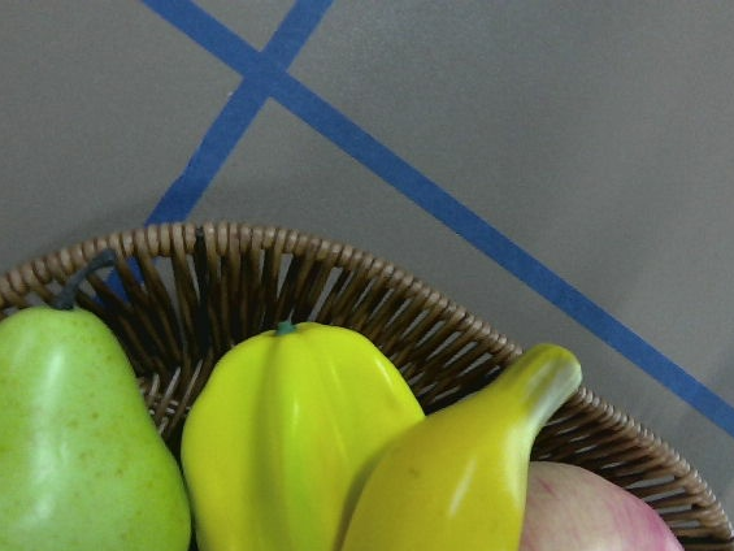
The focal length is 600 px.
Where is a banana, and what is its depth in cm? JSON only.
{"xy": [431, 542], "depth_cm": 12.7}
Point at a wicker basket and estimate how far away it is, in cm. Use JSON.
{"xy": [191, 289], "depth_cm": 17.9}
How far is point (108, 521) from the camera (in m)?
0.14
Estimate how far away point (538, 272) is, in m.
0.23
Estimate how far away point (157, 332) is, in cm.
18.5
